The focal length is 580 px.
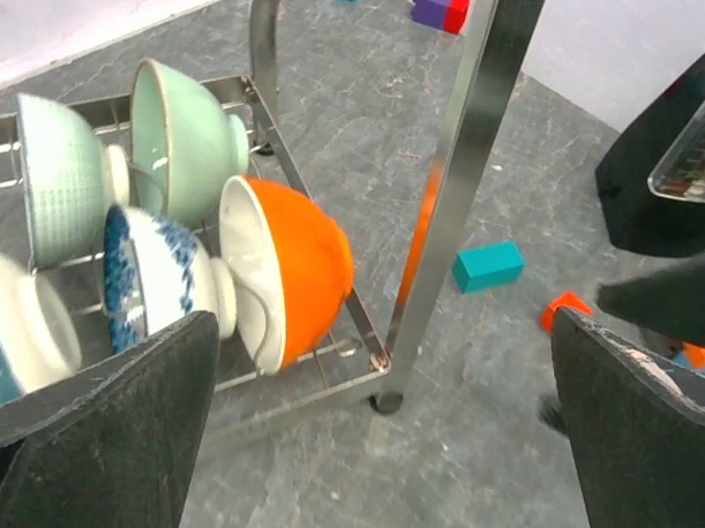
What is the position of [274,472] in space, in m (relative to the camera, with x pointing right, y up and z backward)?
(-0.049, -0.132, -0.376)

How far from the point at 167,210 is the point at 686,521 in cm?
33.4

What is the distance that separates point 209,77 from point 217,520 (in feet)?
1.37

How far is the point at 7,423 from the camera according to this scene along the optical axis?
0.272ft

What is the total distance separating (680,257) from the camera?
50.4 centimetres

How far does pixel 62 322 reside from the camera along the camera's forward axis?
32.4 cm

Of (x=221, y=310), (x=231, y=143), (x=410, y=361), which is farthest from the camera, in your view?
(x=231, y=143)

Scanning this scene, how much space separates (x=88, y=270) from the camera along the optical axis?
449mm

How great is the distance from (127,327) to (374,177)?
277mm

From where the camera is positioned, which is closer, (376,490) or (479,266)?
(376,490)

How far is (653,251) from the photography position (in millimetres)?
500

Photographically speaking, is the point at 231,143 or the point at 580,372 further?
the point at 231,143

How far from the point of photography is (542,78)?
2.097ft

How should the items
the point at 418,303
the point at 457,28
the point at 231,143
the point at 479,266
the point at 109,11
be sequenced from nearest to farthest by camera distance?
the point at 418,303 < the point at 231,143 < the point at 479,266 < the point at 109,11 < the point at 457,28

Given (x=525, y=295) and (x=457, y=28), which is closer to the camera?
(x=525, y=295)

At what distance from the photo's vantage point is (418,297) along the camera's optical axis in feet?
0.97

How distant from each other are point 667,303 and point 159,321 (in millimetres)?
248

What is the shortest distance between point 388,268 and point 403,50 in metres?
0.30

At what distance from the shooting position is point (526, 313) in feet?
1.50

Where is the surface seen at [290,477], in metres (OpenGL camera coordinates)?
(-0.039, -0.135, -0.375)

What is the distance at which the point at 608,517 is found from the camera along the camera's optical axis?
108mm

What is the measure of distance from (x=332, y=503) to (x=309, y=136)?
328 mm

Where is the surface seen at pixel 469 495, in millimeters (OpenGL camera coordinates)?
(76, -150, -375)
